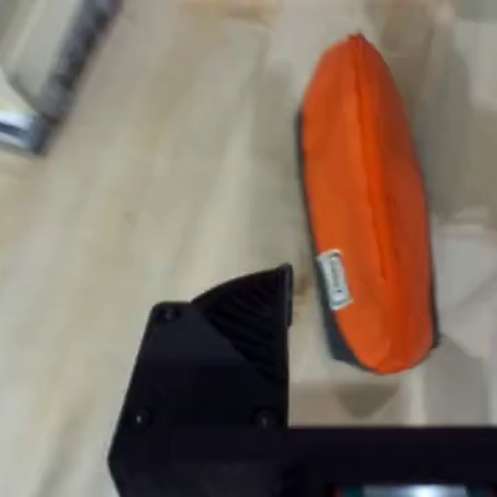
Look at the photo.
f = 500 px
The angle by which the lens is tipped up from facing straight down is 18°.
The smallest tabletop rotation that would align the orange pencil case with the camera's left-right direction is 86°.
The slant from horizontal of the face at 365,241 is 60°.
